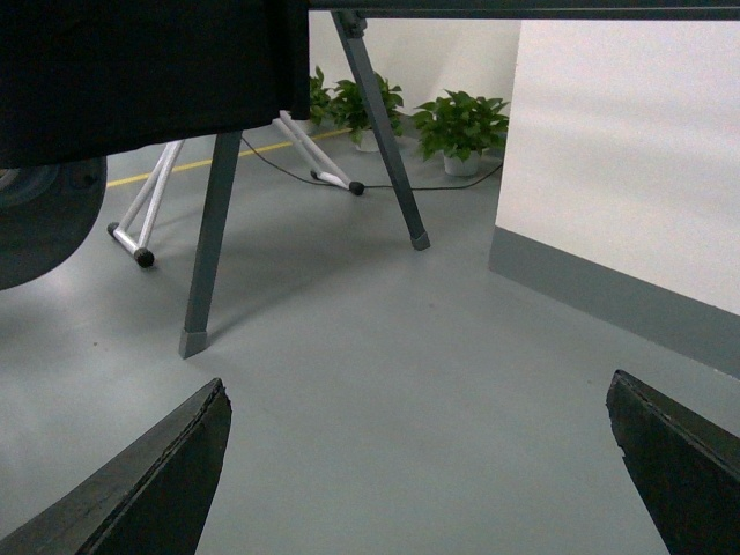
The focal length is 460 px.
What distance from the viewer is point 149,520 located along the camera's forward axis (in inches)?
2.80

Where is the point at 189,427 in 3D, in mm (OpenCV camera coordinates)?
(-33, 26, 83)

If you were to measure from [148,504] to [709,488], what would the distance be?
89mm

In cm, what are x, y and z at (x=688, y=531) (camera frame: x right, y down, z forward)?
(5.5, 4.3, 7.9)

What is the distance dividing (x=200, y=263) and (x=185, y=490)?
803mm

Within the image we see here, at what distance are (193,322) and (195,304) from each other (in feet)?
0.137

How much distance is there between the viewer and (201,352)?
948 mm

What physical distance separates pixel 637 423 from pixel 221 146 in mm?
766

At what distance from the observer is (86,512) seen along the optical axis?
0.213 ft

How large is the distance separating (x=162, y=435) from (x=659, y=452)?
0.090 meters

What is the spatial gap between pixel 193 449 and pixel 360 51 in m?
0.967

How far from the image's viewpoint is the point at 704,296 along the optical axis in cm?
83.1

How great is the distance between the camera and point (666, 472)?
82 millimetres

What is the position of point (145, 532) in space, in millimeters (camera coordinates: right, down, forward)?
(-35, 38, 70)

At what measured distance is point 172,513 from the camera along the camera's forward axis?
3.04 inches

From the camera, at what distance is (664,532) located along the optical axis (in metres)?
0.083

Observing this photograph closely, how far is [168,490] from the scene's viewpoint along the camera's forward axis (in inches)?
2.97

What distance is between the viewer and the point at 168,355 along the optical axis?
93.7cm
